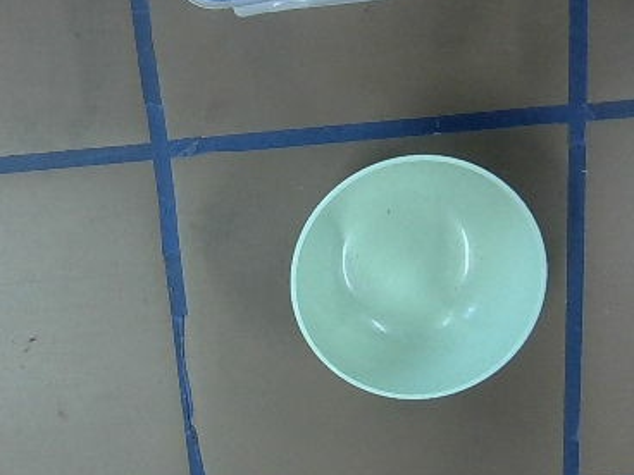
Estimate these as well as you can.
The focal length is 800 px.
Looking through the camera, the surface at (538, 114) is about 18.3 in away.
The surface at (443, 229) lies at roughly 18.5 in from the camera.
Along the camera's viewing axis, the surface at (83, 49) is 17.6 in out.
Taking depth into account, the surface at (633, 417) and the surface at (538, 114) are 8.0 in apart.
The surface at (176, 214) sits 18.6 in from the camera.
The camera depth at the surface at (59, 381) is 19.5 in.
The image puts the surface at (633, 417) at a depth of 20.3 in.
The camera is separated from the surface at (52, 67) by 17.7 in.
